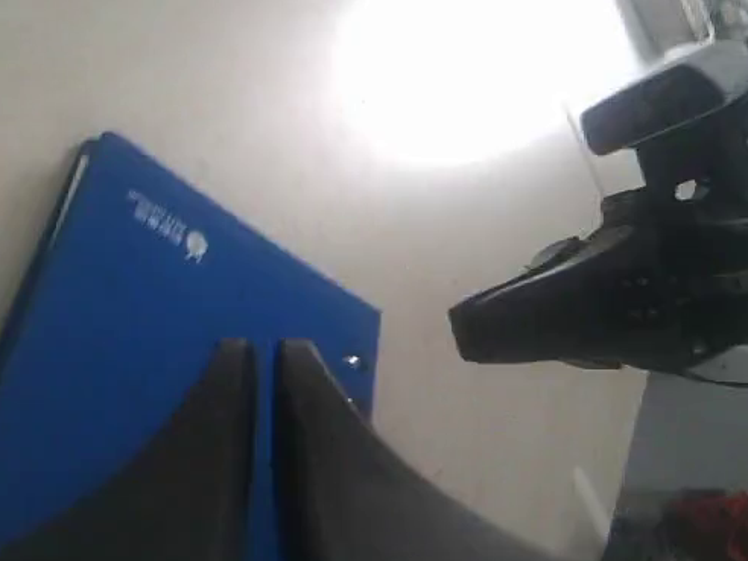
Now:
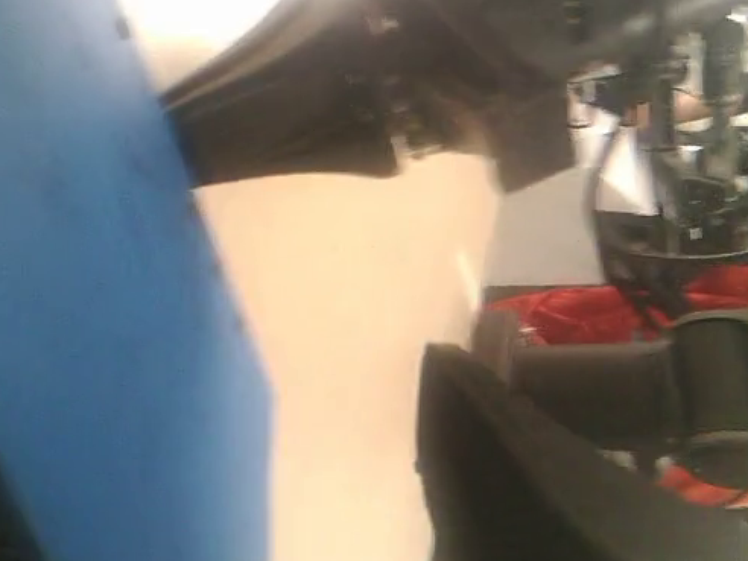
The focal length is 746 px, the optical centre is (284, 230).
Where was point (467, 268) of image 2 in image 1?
[591, 492]
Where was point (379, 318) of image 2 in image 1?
hidden
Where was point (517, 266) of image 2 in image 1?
[712, 470]
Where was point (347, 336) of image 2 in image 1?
out of view
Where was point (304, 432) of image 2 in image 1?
out of view
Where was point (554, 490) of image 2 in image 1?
on the gripper
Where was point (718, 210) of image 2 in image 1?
out of view
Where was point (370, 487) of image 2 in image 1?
out of view
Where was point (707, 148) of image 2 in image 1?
out of view
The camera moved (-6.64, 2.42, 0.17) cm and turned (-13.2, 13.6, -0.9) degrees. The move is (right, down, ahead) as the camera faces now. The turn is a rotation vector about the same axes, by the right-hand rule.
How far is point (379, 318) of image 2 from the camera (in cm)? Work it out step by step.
Match in image 1: hidden, so can't triangulate
Estimated depth ≈ 39.0 cm
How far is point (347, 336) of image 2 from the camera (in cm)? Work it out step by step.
Match in image 1: out of view, so can't triangulate
Estimated depth ≈ 35.0 cm
